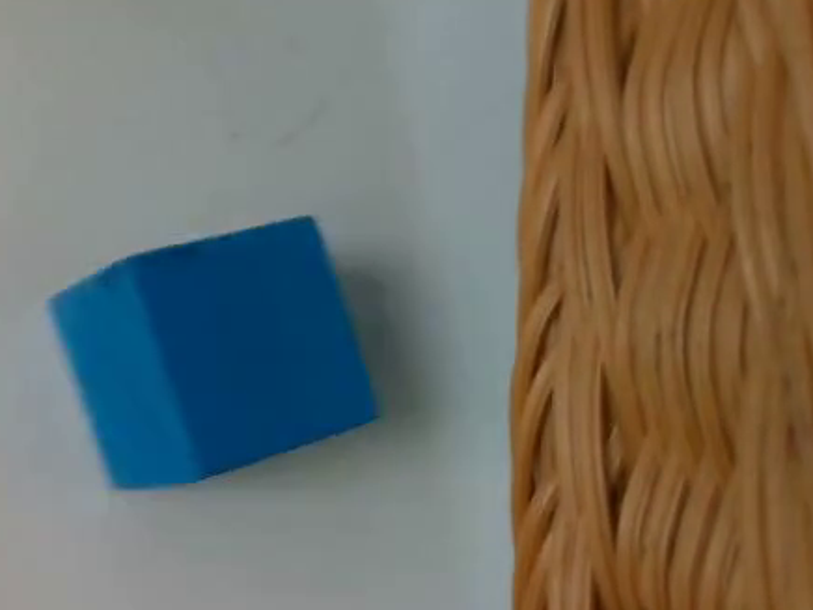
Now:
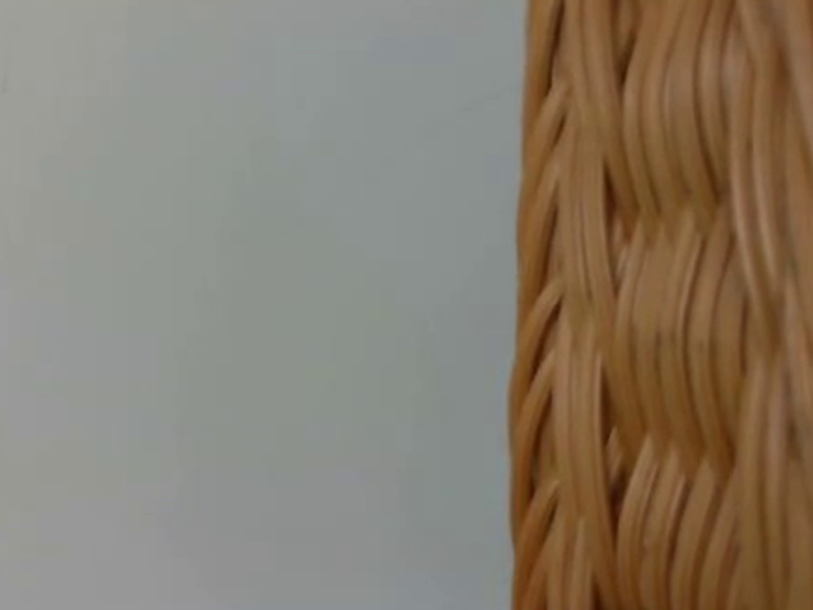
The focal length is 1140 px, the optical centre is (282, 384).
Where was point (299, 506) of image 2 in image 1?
out of view
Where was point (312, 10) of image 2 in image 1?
out of view
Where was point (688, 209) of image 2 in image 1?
moved
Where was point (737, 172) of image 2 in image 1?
moved
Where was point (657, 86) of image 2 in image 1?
moved
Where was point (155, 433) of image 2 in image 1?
out of view
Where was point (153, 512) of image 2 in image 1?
out of view
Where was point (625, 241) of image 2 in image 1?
moved
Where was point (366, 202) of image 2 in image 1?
out of view
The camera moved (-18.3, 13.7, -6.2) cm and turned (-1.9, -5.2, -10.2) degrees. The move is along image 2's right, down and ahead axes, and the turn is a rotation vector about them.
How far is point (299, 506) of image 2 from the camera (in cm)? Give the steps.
Match in image 1: out of view, so can't triangulate
Estimated depth ≈ 27.8 cm
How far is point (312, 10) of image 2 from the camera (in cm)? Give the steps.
Match in image 1: out of view, so can't triangulate
Estimated depth ≈ 28.1 cm
